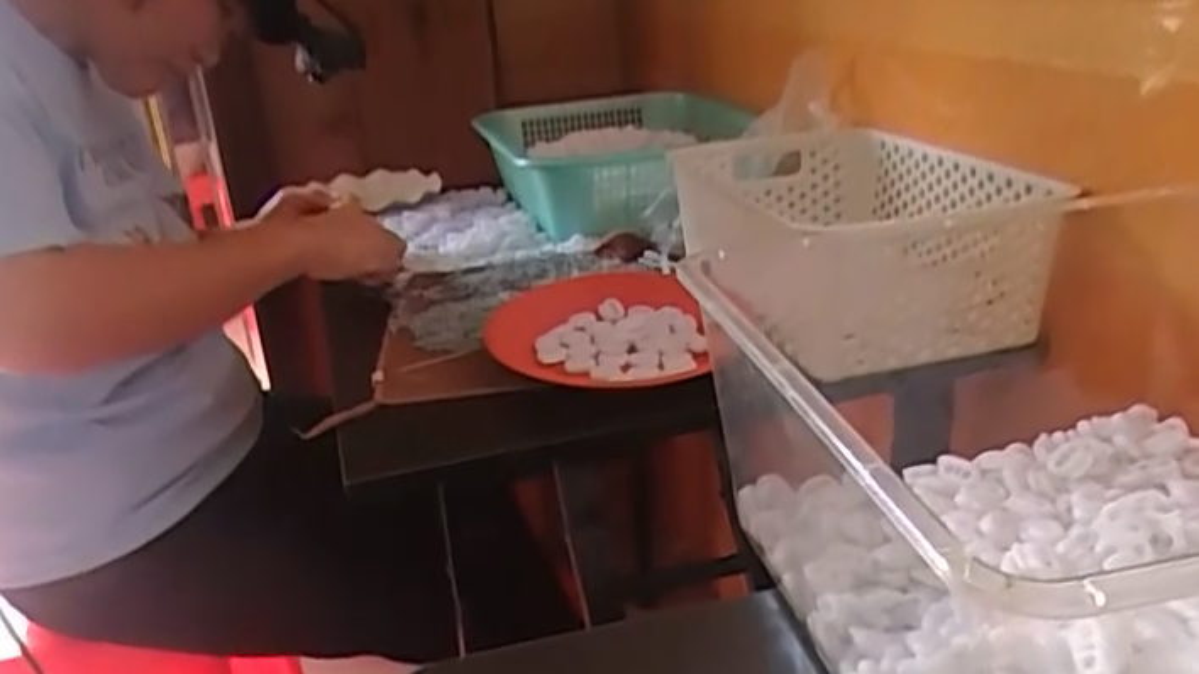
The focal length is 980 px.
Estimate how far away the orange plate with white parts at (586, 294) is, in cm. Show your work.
Opposite edges: (484, 342), (700, 321)
Real size ≈ 15.8 cm
Size in the image = √((700 - 484)² + (342 - 321)²) = 217 px
Depth = focal length × real size / size in the image = 980 × 15.8 / 217 = 71.4 cm
